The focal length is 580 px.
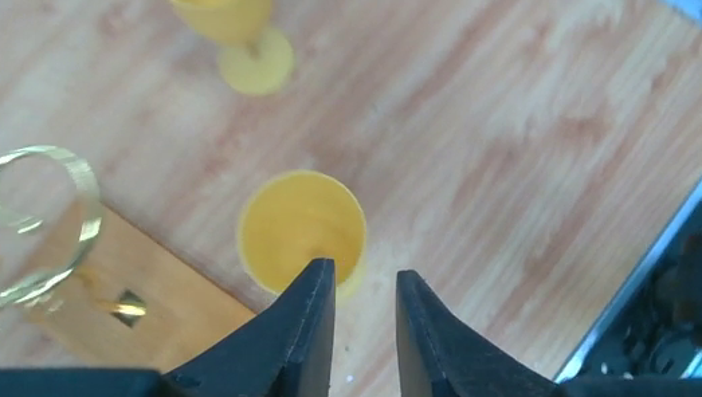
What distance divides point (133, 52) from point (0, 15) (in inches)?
5.91

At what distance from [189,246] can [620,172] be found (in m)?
0.406

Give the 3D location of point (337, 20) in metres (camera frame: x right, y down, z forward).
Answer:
(-0.013, -0.177, 0.581)

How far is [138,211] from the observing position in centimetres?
55.0

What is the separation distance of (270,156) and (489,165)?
0.206 meters

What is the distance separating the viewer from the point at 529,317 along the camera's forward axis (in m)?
0.508

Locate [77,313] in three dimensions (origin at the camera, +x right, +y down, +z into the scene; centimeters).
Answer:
(-24.1, 10.1, 51.2)

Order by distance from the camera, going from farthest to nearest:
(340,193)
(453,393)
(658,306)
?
1. (658,306)
2. (340,193)
3. (453,393)

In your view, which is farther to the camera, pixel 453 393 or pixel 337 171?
pixel 337 171

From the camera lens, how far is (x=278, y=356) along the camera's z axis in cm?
8.7

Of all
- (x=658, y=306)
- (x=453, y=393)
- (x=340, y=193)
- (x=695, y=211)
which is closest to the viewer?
(x=453, y=393)

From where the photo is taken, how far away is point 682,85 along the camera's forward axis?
1.793 ft

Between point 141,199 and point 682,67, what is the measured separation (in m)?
0.534

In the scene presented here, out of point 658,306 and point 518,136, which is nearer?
point 658,306

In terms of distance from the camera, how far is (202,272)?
52.9 centimetres

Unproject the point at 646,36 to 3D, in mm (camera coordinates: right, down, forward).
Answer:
(290, -159, 560)

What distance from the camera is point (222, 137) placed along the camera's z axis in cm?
56.1

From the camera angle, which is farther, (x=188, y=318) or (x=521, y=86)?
(x=521, y=86)

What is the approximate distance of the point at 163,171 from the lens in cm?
55.7

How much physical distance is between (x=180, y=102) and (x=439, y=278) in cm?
30.1

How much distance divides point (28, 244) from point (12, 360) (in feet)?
0.345

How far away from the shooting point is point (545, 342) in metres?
0.503

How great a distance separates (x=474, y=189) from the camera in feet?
1.759
